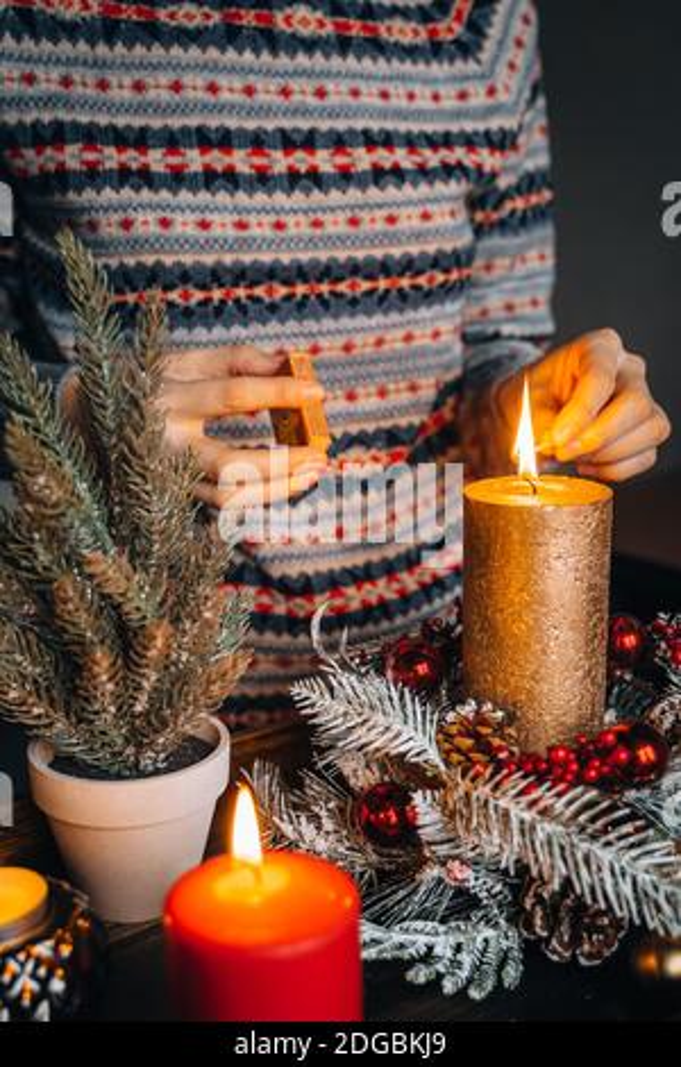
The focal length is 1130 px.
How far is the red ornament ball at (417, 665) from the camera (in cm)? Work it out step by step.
Edge pixels: (384, 665), (443, 665)
Real span ≈ 4.0 cm
Span in pixels = 443 - 384 = 59 px
Distance from the camera = focal length × real span / span in pixels = 1130 × 4.0 / 59 = 76.6 cm
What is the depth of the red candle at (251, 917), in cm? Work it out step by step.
Edge pixels: (247, 785), (247, 1021)
Real span ≈ 9.8 cm
Span in pixels = 1021 - 785 = 236 px
Distance from the camera = focal length × real span / span in pixels = 1130 × 9.8 / 236 = 46.9 cm
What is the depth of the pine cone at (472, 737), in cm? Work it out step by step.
Edge pixels: (436, 735), (516, 735)
Real span ≈ 4.7 cm
Span in pixels = 516 - 436 = 80 px
Distance from the camera = focal length × real span / span in pixels = 1130 × 4.7 / 80 = 66.4 cm
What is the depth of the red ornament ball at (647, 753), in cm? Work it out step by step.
Edge pixels: (642, 722), (642, 784)
Real span ≈ 3.6 cm
Span in pixels = 784 - 722 = 62 px
Distance from the camera = focal length × real span / span in pixels = 1130 × 3.6 / 62 = 65.6 cm
